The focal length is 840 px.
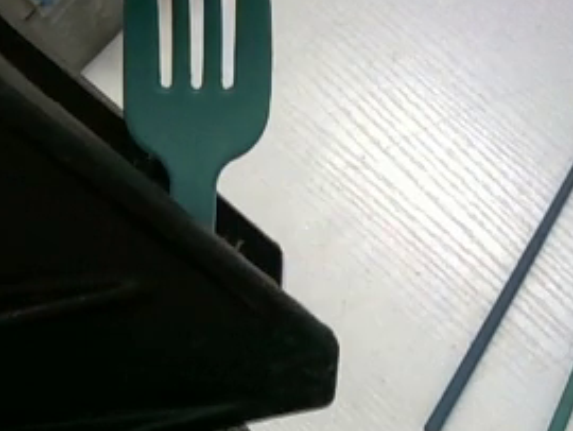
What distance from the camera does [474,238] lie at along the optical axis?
408 millimetres

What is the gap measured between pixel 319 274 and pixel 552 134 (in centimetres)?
12.8

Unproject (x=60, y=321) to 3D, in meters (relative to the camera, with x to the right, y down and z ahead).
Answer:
(-0.028, 0.013, 0.100)

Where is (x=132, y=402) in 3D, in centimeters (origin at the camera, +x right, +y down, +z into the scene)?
(-2.1, 2.5, 10.8)

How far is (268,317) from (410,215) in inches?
12.21

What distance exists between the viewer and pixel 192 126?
0.130 m

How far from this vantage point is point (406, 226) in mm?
417

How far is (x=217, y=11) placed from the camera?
0.129 metres

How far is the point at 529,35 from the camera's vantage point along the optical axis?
0.439 meters

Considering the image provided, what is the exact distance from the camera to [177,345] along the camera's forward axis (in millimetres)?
109

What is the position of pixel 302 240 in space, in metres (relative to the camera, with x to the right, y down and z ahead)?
(0.007, 0.014, 0.424)

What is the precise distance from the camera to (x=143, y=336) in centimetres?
10.6

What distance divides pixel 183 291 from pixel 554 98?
353mm

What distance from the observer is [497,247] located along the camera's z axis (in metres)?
0.405

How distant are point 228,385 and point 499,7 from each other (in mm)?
373

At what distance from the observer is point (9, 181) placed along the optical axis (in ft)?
0.305

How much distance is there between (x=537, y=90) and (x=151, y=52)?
33.3 cm

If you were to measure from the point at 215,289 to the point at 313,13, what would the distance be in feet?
1.240
